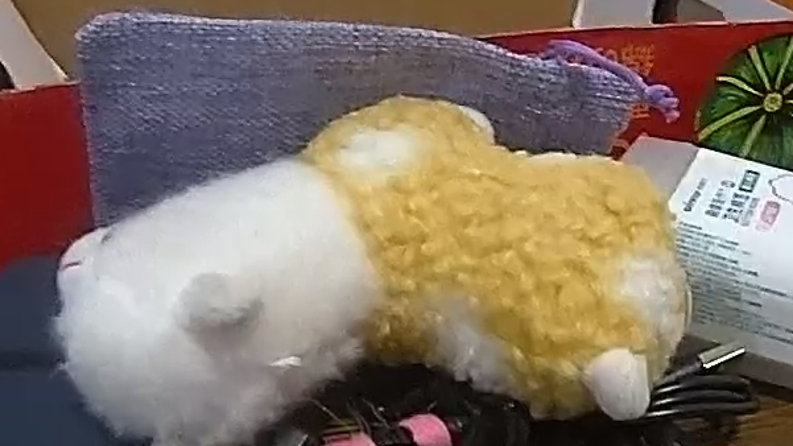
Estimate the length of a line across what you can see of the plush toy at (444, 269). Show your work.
True size ≈ 12.8 cm
Edges: (55, 334), (672, 232)
Size in pixels = √((672 - 55)² + (334 - 232)²) = 625 px
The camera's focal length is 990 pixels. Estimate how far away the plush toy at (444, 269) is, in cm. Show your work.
Depth = focal length × true size / size in pixels = 990 × 12.8 / 625 = 20.3 cm
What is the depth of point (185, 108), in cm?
23.9
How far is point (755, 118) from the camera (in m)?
0.32
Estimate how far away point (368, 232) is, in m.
0.21
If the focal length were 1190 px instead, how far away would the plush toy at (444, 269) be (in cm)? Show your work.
Depth = focal length × true size / size in pixels = 1190 × 12.8 / 625 = 24.4 cm
